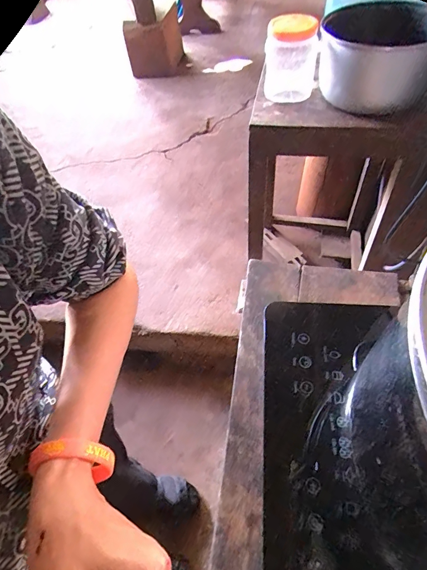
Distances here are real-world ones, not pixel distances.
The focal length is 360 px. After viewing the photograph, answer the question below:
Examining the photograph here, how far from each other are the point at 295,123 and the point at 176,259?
82.9cm

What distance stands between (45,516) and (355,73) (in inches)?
28.49

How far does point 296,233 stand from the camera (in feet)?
4.483

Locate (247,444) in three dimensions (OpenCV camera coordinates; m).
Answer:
(0.036, 0.167, 0.379)

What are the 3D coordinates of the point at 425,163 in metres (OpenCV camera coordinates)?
(0.409, -0.236, 0.697)

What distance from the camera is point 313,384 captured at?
35.4 centimetres

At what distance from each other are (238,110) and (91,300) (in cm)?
187.5

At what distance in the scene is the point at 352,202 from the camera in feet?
3.727

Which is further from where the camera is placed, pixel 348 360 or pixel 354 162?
pixel 354 162

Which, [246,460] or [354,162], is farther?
[354,162]

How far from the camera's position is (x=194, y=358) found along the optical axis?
1.217 metres

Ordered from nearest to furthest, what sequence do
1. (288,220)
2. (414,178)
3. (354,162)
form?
1. (414,178)
2. (354,162)
3. (288,220)

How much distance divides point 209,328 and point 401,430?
3.041 ft

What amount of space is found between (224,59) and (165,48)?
0.384 metres

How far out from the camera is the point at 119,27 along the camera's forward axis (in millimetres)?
2218

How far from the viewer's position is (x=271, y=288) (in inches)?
19.31

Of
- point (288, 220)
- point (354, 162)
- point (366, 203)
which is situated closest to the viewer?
point (354, 162)

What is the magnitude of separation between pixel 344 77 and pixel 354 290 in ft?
1.411

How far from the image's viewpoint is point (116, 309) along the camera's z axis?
353mm

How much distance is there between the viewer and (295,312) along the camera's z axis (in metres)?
0.399

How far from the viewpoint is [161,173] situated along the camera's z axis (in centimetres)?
174.0

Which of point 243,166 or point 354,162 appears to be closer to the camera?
point 354,162

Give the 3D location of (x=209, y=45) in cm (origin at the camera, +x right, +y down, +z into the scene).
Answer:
(-2.4, -156.7, 235.7)
